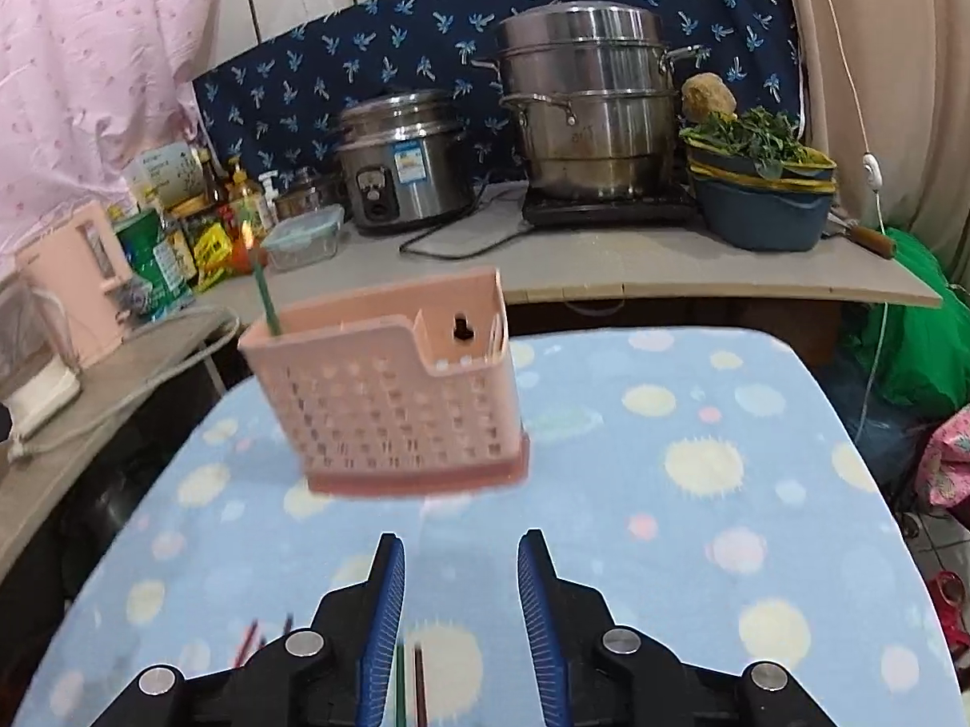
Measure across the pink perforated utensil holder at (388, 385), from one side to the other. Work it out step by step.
True span ≈ 16.0 cm
Edge pixels: (365, 289), (401, 495)
Span in the image = √((401 - 365)² + (495 - 289)²) = 209 px
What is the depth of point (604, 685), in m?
0.070
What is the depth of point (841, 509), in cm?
27.3
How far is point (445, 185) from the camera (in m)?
0.827
